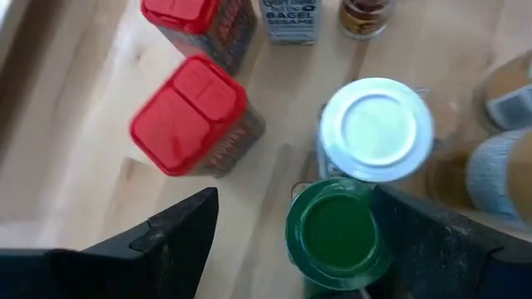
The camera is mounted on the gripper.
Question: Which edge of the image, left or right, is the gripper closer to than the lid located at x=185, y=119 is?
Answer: Right

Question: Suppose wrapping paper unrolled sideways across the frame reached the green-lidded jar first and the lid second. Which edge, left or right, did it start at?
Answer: Right

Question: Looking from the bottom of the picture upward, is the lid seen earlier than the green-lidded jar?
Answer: No

